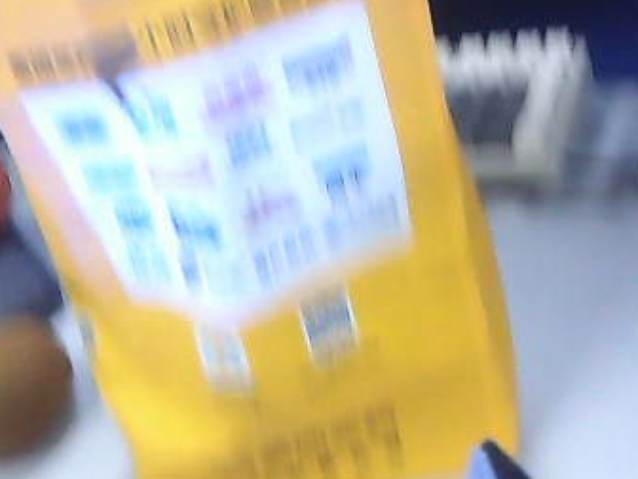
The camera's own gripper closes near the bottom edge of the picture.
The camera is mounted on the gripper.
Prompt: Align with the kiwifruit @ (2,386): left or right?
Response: Left

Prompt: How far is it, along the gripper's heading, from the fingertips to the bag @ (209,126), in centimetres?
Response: About 16.4 centimetres

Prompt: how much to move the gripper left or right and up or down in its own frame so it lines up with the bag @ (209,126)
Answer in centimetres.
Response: 0.2 centimetres right / 5.9 centimetres down

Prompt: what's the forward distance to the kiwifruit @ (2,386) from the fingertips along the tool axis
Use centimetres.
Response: About 21.8 centimetres

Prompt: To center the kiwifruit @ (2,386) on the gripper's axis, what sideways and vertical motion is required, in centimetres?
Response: 9.8 centimetres left / 23.8 centimetres down

